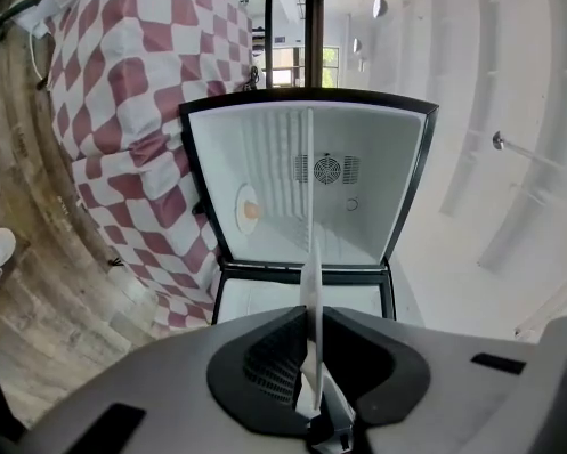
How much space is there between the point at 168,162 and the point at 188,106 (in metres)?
0.107

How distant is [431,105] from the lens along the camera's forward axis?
179 mm

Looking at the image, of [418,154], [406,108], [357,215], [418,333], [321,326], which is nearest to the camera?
[418,333]

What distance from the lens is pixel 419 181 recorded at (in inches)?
10.32

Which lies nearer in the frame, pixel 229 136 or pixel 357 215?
pixel 229 136

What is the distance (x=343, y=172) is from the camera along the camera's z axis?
1.590 ft

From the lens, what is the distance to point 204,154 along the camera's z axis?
12.91 inches

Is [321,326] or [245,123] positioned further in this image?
[245,123]

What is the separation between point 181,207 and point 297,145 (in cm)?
33.4

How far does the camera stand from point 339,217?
0.573 meters

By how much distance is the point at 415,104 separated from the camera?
0.615 feet

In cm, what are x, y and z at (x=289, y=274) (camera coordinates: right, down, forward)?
(1.2, 11.8, 42.4)

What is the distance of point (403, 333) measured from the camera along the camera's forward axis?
0.059m

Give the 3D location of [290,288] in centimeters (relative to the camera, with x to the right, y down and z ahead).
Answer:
(1.4, 14.6, 40.0)

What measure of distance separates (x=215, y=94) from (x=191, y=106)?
0.174m

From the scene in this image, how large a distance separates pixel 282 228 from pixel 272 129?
0.303 meters

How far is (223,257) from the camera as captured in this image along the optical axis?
49.4 cm

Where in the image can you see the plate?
(309,276)
